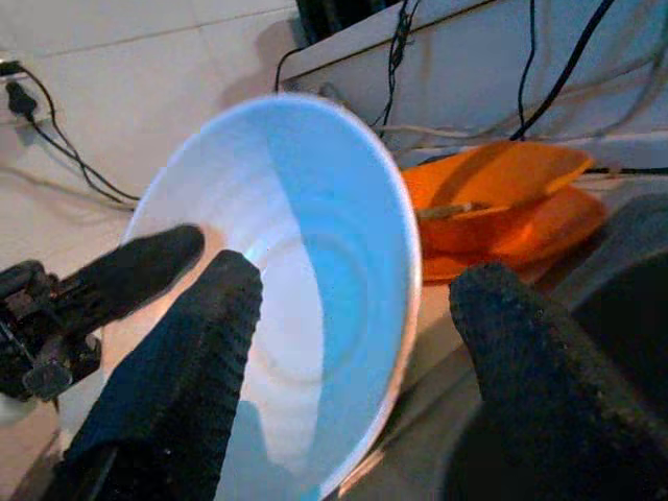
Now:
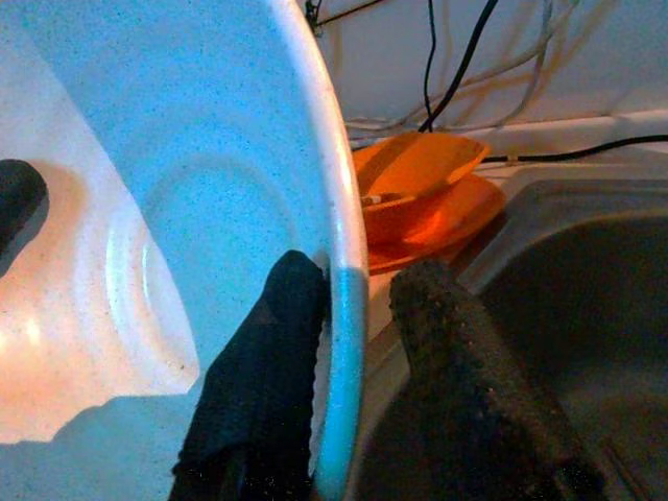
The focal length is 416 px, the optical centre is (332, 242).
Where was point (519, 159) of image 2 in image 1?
[622, 171]
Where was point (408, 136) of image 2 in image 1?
[498, 145]
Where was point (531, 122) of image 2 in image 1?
[640, 132]
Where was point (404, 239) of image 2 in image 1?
[491, 249]
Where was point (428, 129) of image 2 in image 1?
[520, 138]
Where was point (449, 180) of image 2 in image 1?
[543, 191]
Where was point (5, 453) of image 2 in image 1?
hidden
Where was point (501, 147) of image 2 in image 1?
[603, 158]
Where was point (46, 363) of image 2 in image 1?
hidden
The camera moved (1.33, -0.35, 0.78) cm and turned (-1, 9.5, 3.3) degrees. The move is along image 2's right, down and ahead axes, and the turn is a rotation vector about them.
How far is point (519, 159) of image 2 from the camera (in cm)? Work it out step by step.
Same point in image 1: (622, 171)
Lens distortion: small
With the camera's turn undone = (622, 171) rotated by (1, -9.5, -3.3) degrees = (526, 157)
Parallax in x = 526 − 519 = 7 px, too small to triangulate
Estimated depth ≈ 42.8 cm
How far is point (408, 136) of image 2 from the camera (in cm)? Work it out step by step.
Same point in image 1: (498, 145)
Lens distortion: small
With the camera's turn undone = (498, 145) rotated by (1, -9.5, -3.3) degrees = (417, 135)
Parallax in x = 417 − 408 = 9 px, too small to triangulate
Estimated depth ≈ 43.5 cm
